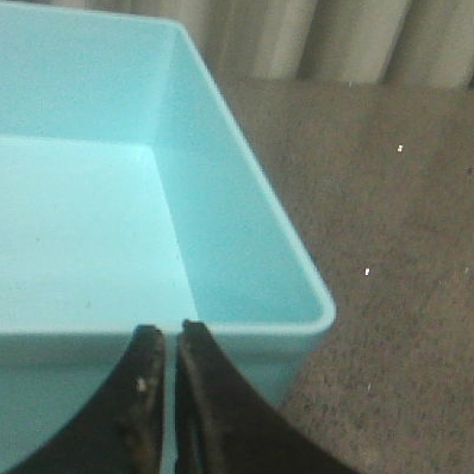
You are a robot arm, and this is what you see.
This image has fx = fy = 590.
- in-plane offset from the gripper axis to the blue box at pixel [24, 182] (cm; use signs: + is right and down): -9.7, 4.2
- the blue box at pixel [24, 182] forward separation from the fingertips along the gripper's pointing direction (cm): 29.8
